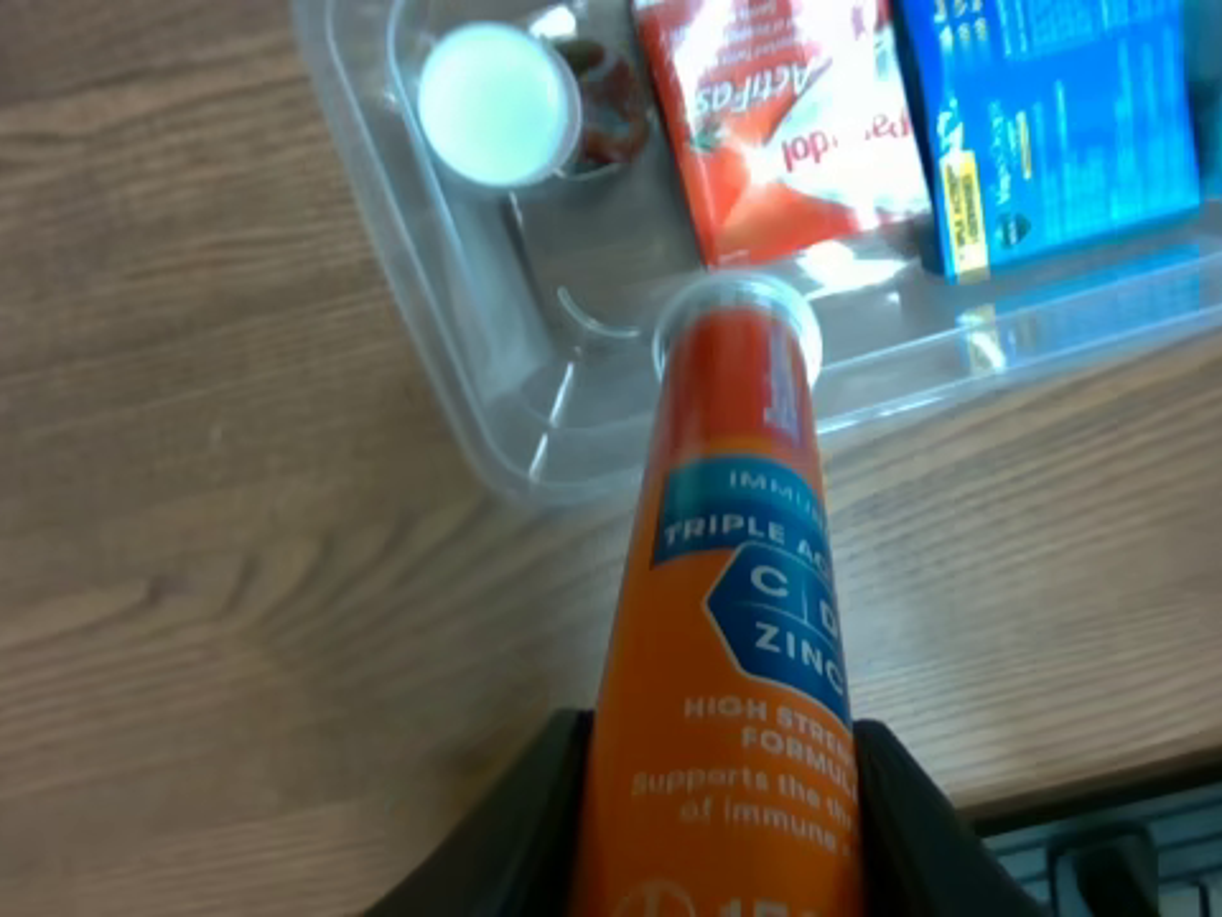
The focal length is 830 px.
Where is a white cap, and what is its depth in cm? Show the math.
Pixel: (497, 92)
Endpoints: (418, 105), (579, 105)
Apparent span = 579 − 418 = 161 px
Real span ≈ 3.1 cm
Distance = focal length × real span / apparent span = 830 × 3.1 / 161 = 16.0 cm
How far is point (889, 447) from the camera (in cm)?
32.0
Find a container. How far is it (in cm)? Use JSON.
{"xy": [538, 276], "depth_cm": 28.6}
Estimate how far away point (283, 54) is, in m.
0.26
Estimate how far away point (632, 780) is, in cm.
7.4
